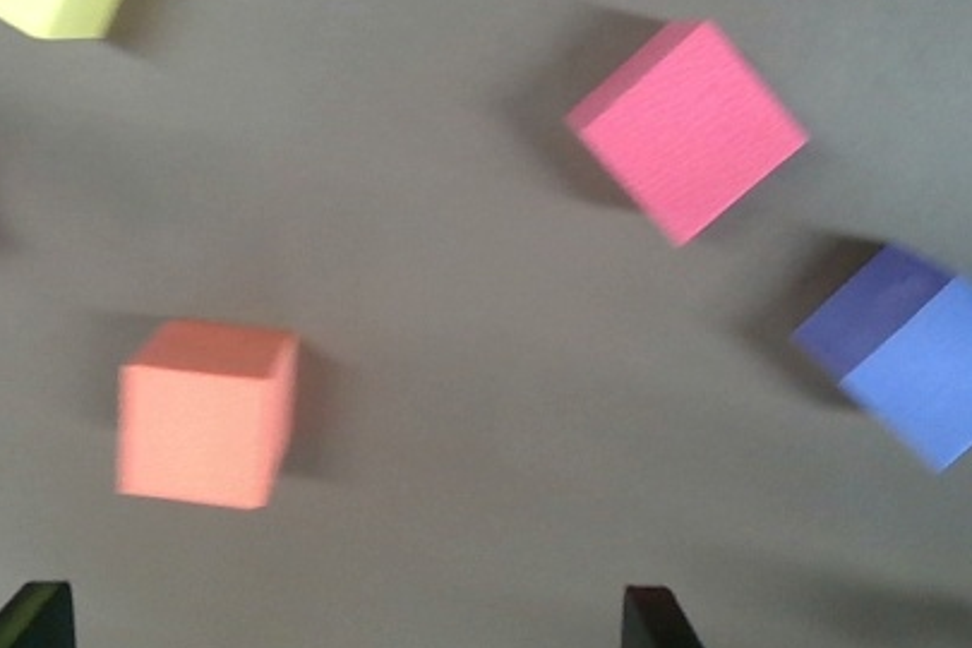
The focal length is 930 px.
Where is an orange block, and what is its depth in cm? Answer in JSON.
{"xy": [210, 414], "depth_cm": 38.9}
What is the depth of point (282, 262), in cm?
43.5
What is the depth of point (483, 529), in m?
0.467
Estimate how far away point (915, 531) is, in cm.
45.2
